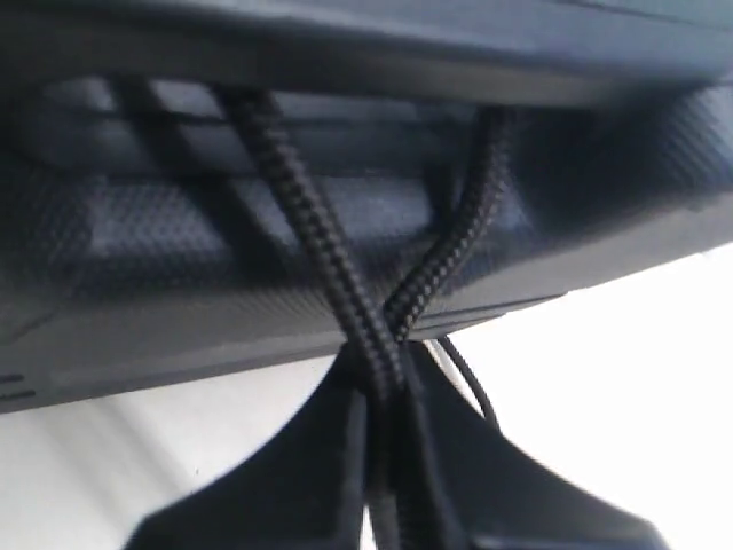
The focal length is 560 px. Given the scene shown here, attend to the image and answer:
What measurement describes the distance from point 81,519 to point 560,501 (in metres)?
0.210

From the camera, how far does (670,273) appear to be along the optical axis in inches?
17.85

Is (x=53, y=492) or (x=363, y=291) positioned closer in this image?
(x=363, y=291)

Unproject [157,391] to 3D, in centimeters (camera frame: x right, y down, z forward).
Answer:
(-8.9, 6.0, 24.5)

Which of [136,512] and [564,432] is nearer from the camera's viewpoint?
[136,512]

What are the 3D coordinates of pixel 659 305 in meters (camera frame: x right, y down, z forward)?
(0.220, 0.039, 0.426)

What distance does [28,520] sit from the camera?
0.205 meters

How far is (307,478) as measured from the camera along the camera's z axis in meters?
0.066

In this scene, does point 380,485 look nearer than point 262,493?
No

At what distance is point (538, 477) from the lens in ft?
0.220

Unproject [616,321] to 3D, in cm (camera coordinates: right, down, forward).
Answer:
(17.5, 4.8, 39.5)

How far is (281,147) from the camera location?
0.279ft

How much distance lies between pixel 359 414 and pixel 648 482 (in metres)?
0.318

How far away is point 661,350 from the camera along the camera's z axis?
0.399 meters

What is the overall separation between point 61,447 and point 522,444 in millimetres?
223

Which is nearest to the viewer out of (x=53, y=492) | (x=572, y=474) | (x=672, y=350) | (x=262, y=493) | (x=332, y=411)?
(x=262, y=493)

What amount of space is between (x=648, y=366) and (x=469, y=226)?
0.336m

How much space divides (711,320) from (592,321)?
0.132 meters

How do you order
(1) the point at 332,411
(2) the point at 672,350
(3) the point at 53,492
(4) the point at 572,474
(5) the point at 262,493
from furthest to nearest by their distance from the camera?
(2) the point at 672,350, (4) the point at 572,474, (3) the point at 53,492, (1) the point at 332,411, (5) the point at 262,493

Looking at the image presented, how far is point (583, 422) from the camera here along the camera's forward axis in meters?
0.335

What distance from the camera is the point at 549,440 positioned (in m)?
0.318

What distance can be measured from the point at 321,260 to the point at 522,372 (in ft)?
0.896

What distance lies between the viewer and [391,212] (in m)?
0.110
